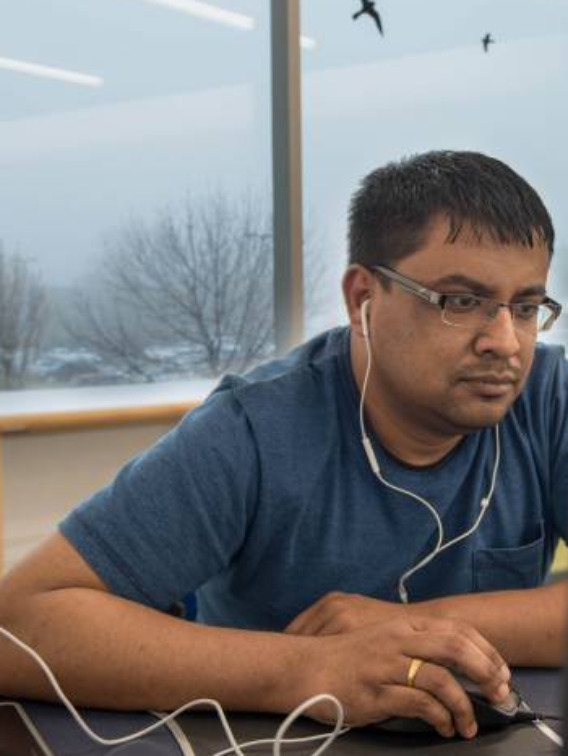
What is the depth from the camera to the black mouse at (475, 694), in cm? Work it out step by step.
Opposite edges: (373, 725), (539, 718)
Real size across the line of sight ~ 15.1 cm
Apparent size = sqrt((539 - 373)**2 + (725 - 718)**2) = 166 px
Focal length ~ 830 px
Depth = focal length * real size / apparent size = 830 * 15.1 / 166 = 75.5 cm
